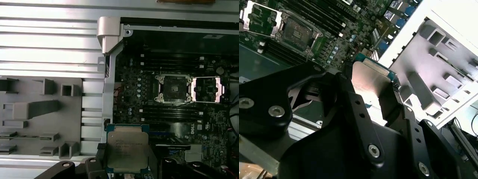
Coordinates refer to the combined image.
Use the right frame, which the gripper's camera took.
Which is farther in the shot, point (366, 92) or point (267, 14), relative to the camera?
point (267, 14)

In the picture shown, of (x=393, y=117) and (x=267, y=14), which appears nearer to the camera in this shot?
(x=393, y=117)

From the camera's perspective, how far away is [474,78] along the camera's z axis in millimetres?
416

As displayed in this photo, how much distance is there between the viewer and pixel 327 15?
0.32m

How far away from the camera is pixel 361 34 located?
13.36 inches

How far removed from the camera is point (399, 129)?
0.10m

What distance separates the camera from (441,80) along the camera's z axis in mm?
415

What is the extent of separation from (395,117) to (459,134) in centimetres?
141.1

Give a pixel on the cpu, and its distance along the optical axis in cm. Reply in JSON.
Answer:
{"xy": [369, 85], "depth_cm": 14.7}

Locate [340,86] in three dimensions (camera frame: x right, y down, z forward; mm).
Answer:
(-11, -1, 97)

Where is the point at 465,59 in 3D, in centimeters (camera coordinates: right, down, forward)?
(28.0, -7.6, 38.2)

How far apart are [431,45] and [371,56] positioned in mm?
163

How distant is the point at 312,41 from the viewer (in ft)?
1.14

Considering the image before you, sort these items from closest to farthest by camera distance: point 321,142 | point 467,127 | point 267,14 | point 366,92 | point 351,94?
point 321,142
point 351,94
point 366,92
point 267,14
point 467,127

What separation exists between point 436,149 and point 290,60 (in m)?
0.37

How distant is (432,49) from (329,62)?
260 mm

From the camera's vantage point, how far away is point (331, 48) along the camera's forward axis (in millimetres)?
357

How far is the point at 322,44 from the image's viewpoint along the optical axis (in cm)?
35.3
